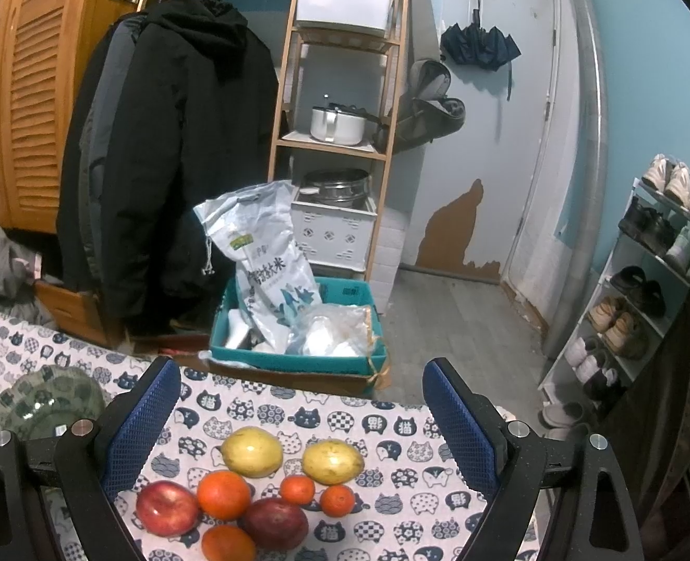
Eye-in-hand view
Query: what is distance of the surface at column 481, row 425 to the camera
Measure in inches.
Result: 3.1 in
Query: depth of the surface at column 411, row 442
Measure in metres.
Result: 0.452 m
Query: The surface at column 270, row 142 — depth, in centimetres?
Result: 81.3 cm
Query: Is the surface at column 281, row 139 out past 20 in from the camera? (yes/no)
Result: yes
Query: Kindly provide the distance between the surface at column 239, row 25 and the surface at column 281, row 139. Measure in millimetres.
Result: 331 mm
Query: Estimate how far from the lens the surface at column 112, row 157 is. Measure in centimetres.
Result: 48.9 cm
